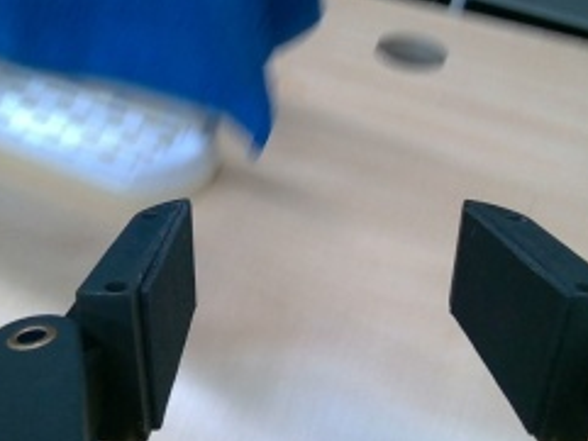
Operator: The spot at <306, 140> farther than the spot at <425, 381> by?
Robot: 9.7 cm
Operator: The spot at <240, 317> farther than the spot at <533, 274> by?
Robot: 12.2 cm
Operator: The spot at <340, 191> farther than the spot at <259, 325> by?
Robot: 5.9 cm
Operator: The basket at <59, 123> farther than the spot at <464, 383> by?
Robot: 4.8 cm
Operator: If you stretched a string from the spot at <259, 325> straight to the spot at <425, 381>, how long would it be?
Robot: 6.3 cm
Operator: How far is the spot at <340, 191> from the basket at <59, 123>?
Robot: 13.5 cm
